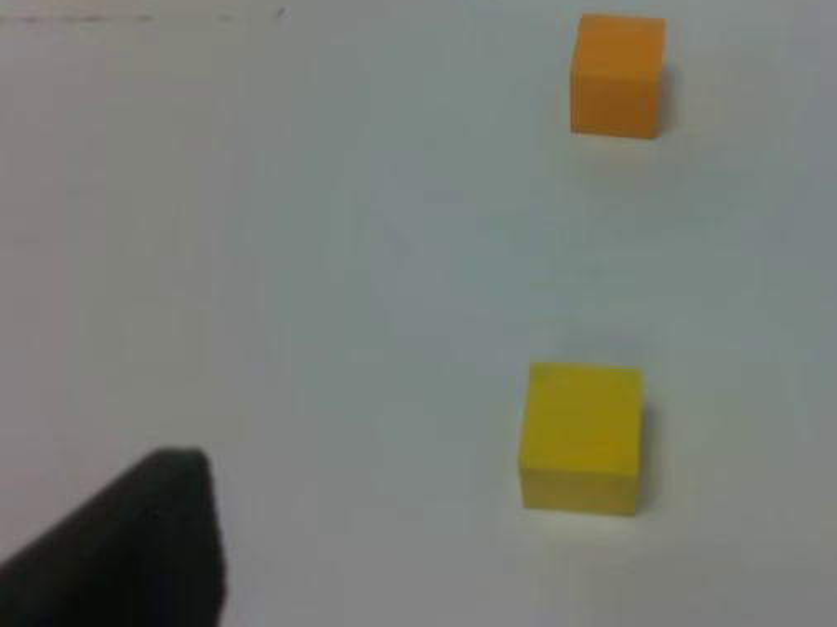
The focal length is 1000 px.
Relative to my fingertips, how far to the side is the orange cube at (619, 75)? Right by 3.7 cm.
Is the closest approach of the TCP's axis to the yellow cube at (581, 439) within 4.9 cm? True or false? False.
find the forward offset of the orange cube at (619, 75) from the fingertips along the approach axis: 26.4 cm.
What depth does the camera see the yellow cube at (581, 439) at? 28.8 cm.
